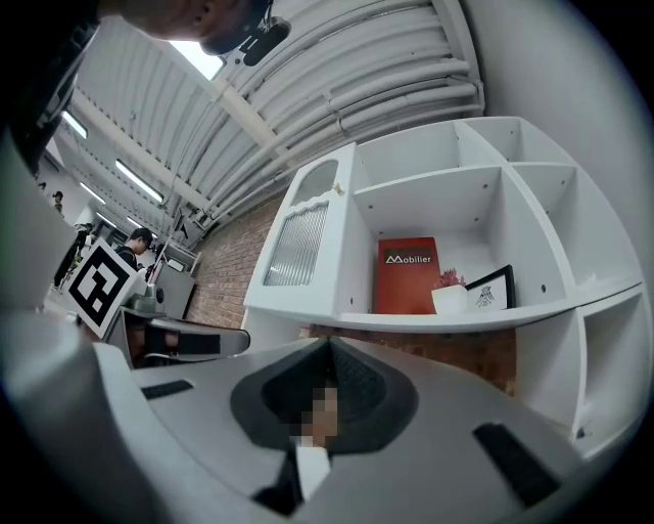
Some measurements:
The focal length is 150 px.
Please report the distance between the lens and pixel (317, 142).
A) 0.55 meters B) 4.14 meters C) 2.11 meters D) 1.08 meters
D) 1.08 meters
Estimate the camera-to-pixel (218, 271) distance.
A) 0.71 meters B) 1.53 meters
B) 1.53 meters
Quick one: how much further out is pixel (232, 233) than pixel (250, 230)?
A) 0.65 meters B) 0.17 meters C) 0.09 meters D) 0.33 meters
D) 0.33 meters
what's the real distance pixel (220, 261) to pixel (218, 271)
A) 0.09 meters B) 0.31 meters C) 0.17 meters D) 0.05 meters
C) 0.17 meters
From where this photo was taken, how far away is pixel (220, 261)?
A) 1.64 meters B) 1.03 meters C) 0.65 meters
A) 1.64 meters
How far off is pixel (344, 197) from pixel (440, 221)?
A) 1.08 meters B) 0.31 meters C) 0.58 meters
B) 0.31 meters
